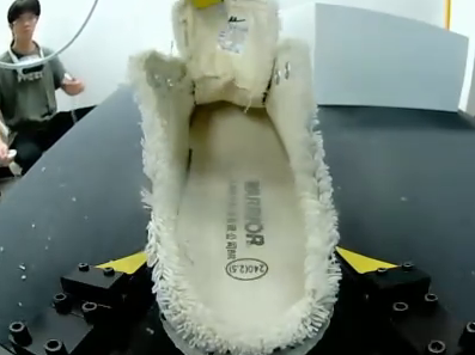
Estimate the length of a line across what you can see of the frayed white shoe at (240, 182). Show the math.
Physical size ≈ 7.1 cm
Edge pixels: (150, 191), (327, 175)
Size in the image = √((327 - 150)² + (191 - 175)²) = 178 px
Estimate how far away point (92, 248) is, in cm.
13.2
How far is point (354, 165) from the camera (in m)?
0.203
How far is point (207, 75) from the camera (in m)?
0.173
